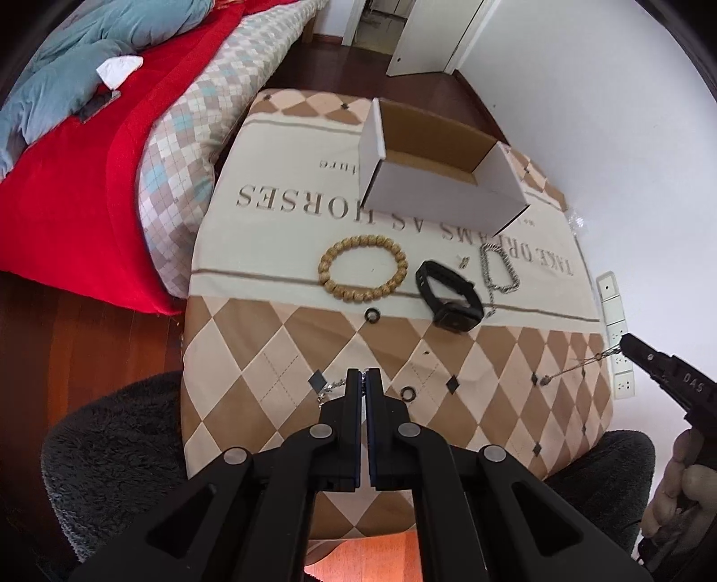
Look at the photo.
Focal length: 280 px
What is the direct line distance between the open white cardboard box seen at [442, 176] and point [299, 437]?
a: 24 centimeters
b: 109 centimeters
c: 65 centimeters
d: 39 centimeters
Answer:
a
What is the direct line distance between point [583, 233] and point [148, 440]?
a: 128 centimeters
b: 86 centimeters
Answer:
a
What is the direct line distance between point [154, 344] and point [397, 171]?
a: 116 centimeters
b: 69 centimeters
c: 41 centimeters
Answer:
b
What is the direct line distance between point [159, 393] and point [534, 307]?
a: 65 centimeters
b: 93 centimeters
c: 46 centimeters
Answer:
c
